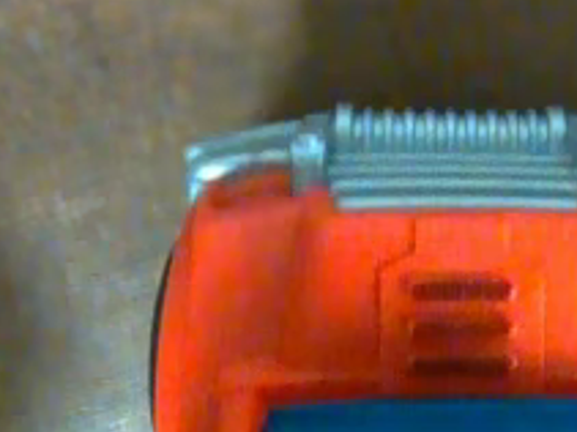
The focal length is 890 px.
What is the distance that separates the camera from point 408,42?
0.113m

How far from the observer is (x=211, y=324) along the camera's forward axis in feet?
0.293

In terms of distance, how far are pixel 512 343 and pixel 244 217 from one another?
0.029 m

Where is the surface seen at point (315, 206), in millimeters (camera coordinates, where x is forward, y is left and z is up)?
(88, -3, 1)

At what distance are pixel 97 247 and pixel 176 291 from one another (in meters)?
0.035

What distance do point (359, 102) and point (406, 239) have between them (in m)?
0.037

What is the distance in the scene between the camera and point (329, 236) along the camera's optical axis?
0.085 meters

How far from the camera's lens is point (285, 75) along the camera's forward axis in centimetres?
11.7

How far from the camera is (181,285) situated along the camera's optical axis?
0.093m

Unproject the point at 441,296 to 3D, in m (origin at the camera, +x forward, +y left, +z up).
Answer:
(0.081, -0.014, -0.007)

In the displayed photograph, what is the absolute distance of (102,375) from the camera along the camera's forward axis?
13.0cm

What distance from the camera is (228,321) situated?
0.089 metres

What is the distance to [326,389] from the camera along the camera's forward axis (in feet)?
0.274

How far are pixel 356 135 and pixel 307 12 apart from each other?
26 mm

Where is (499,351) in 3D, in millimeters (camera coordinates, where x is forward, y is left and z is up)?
(80, -20, -13)

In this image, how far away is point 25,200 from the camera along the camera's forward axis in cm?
12.7

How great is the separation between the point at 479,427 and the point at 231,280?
0.029m
